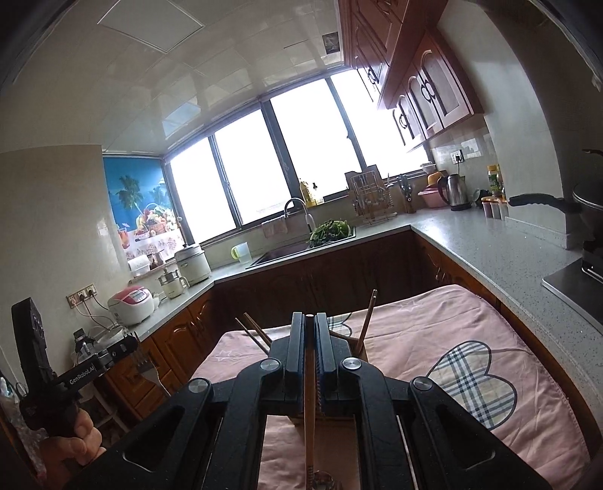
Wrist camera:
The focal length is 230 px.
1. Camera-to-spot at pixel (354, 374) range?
Around 0.072 meters
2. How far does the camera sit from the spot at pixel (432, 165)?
Around 1.644 meters
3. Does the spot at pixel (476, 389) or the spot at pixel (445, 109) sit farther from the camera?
The spot at pixel (445, 109)
